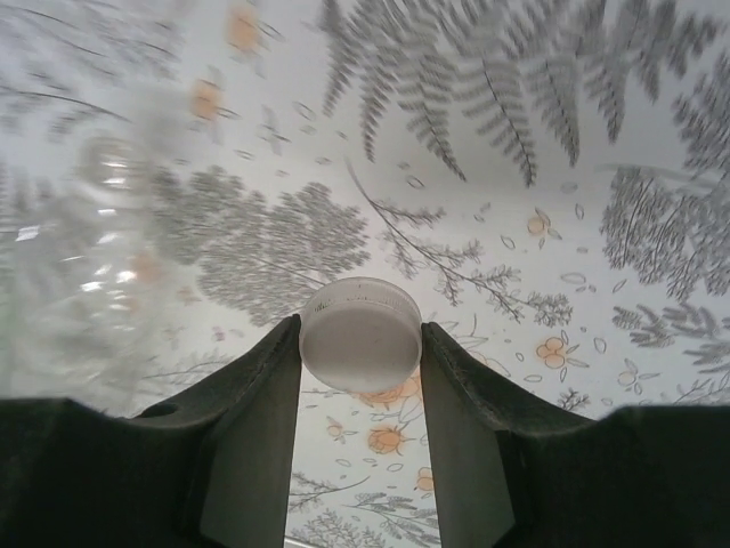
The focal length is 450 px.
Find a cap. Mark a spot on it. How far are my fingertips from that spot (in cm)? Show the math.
Where the fingertips would meet: pixel (361, 330), depth ≈ 14.9 cm
Cap: pixel (359, 325), depth ≈ 13.6 cm
Ahead = object depth - fingertip depth = 13.6 - 14.9 = -1.3 cm
Right of the fingertips ≈ 0.0 cm
Down from the fingertips ≈ -0.3 cm
Straight-line distance = √(ahead² + right² + down²) = √((-1.3)² + 0.0² + (-0.3)²) = 1.3 cm
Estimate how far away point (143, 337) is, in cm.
25.7
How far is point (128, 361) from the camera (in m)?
0.265
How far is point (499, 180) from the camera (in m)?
0.201
